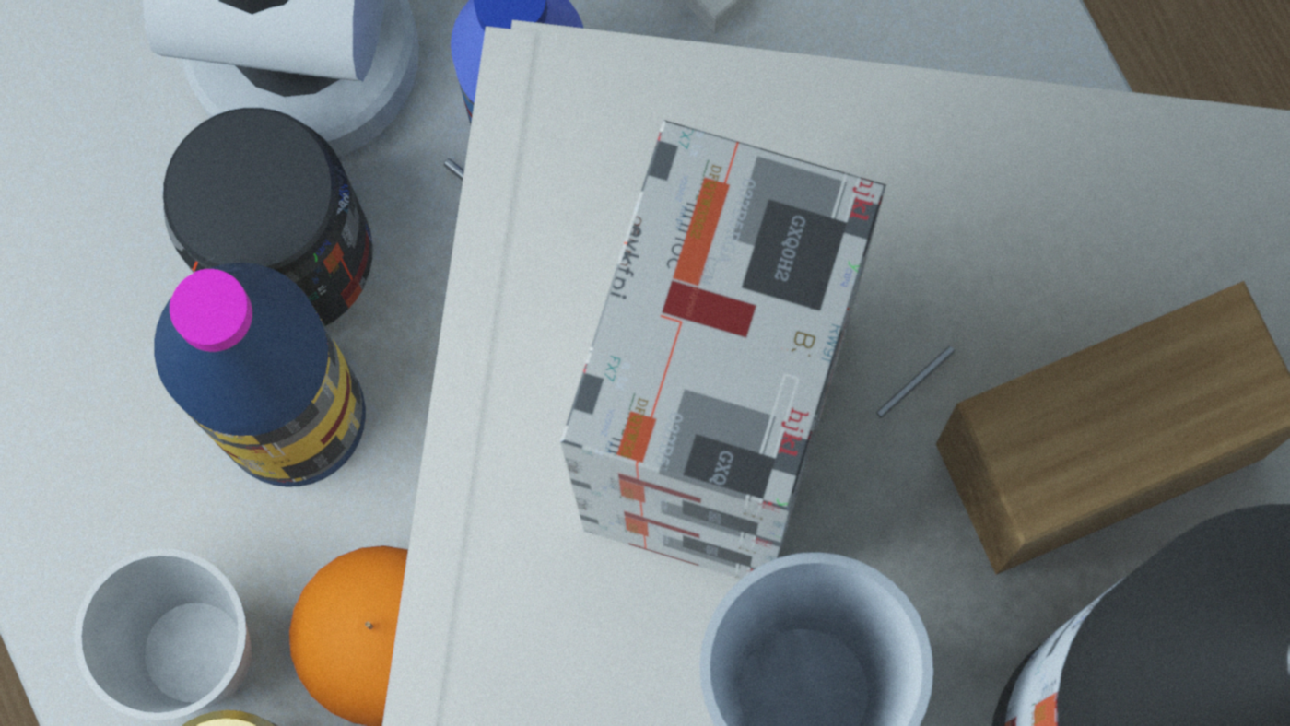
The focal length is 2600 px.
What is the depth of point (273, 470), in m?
1.171
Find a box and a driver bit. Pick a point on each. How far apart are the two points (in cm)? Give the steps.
Box: pixel (717, 349), depth ≈ 69.5 cm
Driver bit: pixel (915, 381), depth ≈ 85.7 cm
Offset across the image ≈ 7.1 cm
Depth offset = 85.7 - 69.5 = 16.2 cm
Straight-line distance = √(offset across the image² + depth offset²) = √(7.1² + 16.2²) = 17.7 cm
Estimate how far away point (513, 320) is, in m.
0.866
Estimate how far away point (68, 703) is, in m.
1.198
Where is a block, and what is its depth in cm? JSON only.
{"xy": [1118, 427], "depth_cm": 78.3}
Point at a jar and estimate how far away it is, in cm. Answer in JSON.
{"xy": [269, 205], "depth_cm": 112.6}
